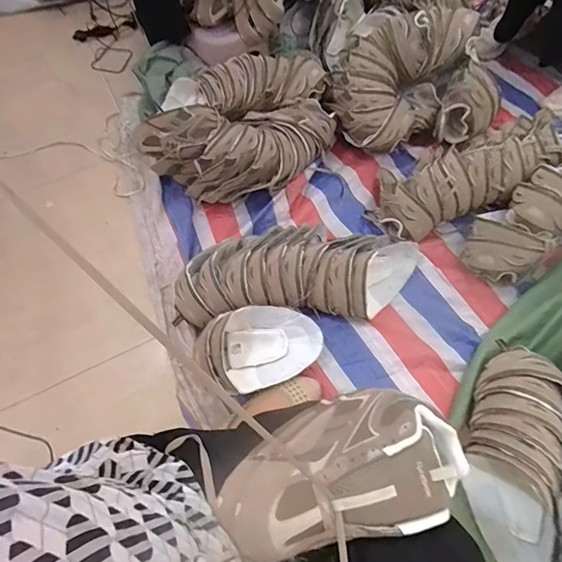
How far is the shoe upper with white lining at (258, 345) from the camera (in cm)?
78.8
